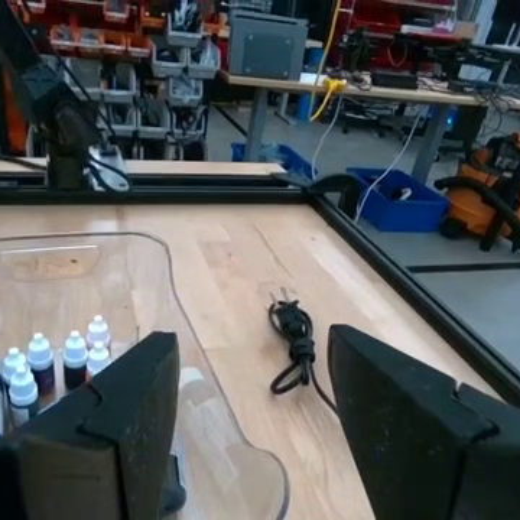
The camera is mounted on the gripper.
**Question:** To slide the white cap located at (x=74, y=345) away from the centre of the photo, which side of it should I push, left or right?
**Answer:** right

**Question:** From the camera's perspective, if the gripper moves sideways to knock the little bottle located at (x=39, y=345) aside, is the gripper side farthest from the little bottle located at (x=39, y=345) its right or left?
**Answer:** right

